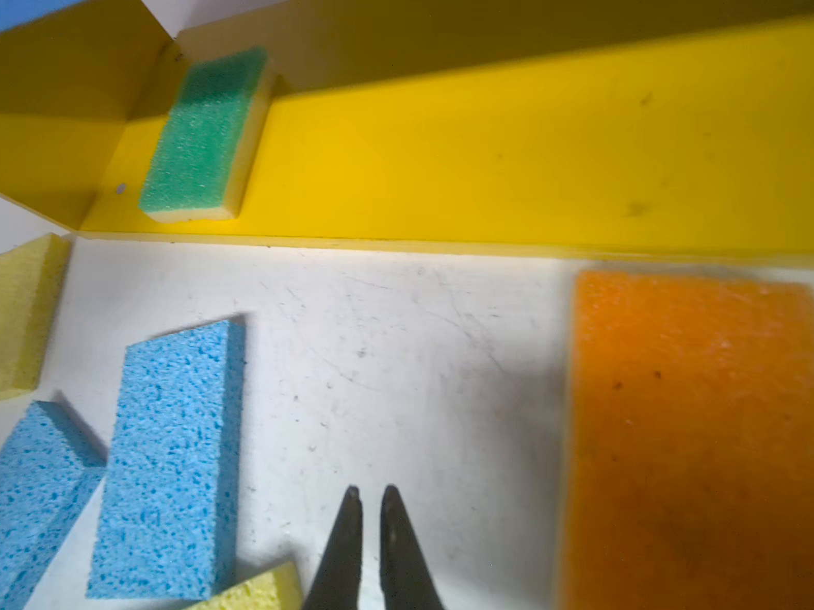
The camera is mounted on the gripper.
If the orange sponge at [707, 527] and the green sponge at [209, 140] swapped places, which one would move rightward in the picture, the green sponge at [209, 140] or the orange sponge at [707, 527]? the green sponge
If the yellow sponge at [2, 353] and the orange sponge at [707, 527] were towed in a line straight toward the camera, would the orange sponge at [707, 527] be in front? yes
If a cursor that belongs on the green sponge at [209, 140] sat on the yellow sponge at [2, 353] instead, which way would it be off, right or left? left
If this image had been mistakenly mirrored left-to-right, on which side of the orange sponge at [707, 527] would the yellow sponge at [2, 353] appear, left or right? right
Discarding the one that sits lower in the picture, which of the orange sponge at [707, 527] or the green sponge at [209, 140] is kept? the green sponge
